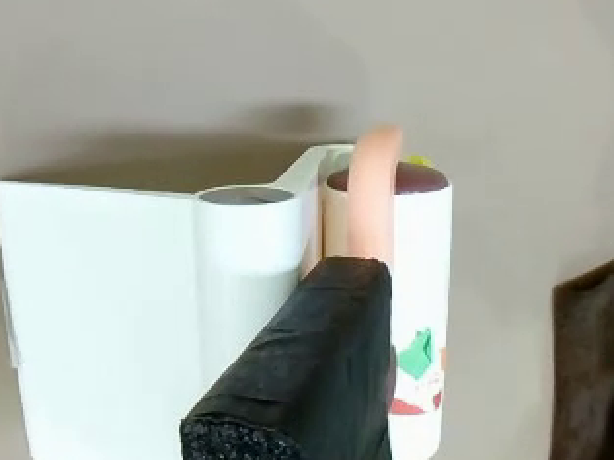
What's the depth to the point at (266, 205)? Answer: 15.6 cm
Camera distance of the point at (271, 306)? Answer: 16.3 cm
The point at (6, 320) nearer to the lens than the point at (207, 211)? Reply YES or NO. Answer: NO
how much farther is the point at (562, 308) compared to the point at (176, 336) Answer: 15.7 cm
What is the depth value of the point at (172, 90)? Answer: 23.5 cm
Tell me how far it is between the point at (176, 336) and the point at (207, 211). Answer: 4.6 cm
